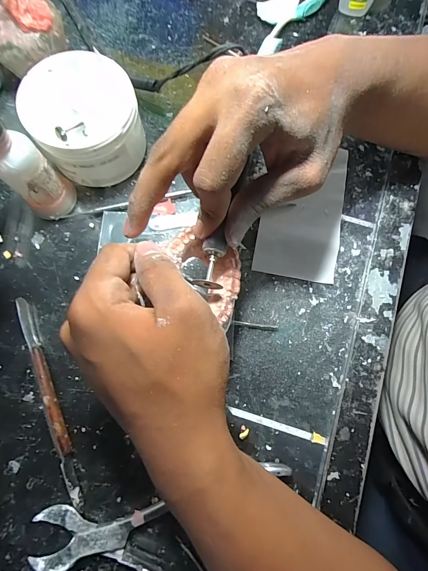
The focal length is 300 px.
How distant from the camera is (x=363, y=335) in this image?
26.6cm

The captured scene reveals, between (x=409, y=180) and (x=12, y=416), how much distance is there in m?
0.424

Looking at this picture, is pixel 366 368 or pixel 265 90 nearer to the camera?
pixel 265 90

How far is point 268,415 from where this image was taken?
0.249 metres

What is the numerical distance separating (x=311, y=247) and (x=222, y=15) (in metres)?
0.290

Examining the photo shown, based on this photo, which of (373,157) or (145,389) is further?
(373,157)

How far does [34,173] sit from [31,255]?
0.079m

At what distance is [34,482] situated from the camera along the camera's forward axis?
23.3 cm

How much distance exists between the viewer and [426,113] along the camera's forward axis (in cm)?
22.8

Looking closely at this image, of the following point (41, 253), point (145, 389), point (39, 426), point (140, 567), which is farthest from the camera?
point (41, 253)

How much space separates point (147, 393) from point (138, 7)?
42.2 centimetres

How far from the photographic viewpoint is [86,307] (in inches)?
5.65

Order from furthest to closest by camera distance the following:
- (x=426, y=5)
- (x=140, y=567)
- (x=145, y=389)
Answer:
(x=426, y=5)
(x=140, y=567)
(x=145, y=389)

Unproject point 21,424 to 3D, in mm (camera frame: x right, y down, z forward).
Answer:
(-157, 113, 243)

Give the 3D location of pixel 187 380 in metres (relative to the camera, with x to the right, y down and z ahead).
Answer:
(-0.013, 0.045, 0.142)

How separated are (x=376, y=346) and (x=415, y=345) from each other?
0.300ft

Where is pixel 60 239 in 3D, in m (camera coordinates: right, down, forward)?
(-0.144, -0.043, 0.279)

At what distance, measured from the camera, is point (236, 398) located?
0.822ft

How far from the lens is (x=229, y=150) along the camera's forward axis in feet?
0.506

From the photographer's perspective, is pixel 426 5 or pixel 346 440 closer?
pixel 346 440

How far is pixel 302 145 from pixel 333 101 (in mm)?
32

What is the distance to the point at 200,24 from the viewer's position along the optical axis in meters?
0.337

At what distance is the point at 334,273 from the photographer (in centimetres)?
27.6
